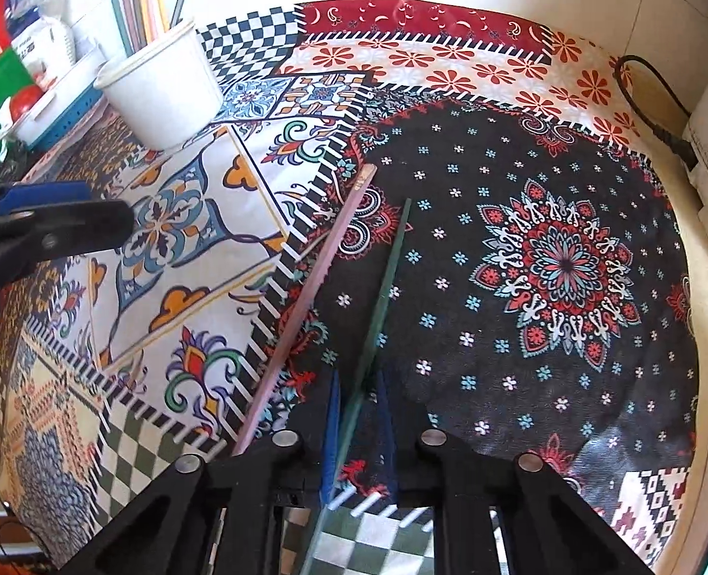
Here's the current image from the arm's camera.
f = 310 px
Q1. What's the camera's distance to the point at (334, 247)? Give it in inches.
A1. Approximately 5.9 in

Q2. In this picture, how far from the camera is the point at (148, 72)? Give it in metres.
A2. Approximately 0.143 m

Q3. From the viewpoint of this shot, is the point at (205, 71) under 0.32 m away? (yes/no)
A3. Yes

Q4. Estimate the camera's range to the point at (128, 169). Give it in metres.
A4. Approximately 0.213 m

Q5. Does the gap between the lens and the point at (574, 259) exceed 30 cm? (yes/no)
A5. No

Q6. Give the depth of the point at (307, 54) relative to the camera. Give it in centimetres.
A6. Approximately 24.7 cm

